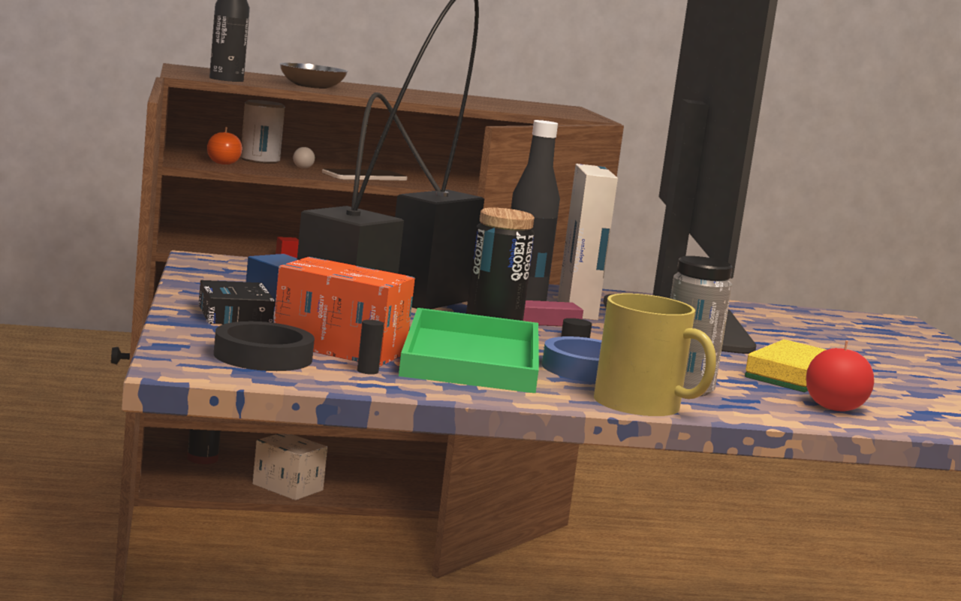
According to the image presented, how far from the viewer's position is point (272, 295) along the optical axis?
1.680 m

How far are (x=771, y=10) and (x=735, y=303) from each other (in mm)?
625

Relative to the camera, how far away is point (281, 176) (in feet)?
8.489

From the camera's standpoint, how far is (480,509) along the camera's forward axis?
2.571 meters

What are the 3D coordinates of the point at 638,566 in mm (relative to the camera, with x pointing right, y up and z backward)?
(290, -489, -2679)

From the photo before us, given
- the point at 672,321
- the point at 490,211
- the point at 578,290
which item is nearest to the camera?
the point at 672,321

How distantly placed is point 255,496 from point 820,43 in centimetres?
213.1

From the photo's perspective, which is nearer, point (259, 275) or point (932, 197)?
point (259, 275)

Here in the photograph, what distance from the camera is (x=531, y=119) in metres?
2.643

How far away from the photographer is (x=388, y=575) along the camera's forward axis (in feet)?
8.222

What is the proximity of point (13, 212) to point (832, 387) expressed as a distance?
2704 millimetres

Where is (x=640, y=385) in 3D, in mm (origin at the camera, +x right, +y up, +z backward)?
(156, -83, -1423)

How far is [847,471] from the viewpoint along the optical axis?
3.394 m

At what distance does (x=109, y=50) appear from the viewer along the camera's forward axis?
3650mm

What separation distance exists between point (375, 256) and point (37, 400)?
1814 millimetres

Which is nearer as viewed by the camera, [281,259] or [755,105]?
[755,105]

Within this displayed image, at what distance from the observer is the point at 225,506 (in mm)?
2708
